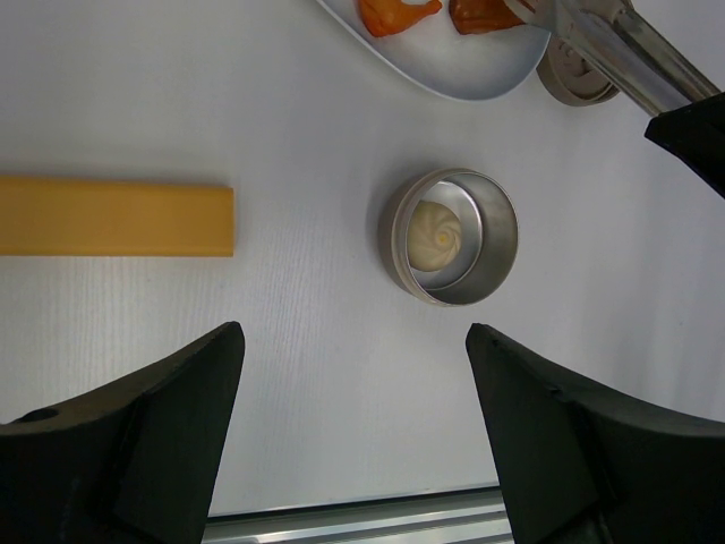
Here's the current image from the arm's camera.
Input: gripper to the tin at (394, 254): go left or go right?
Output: right
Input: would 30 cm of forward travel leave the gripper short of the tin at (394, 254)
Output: no
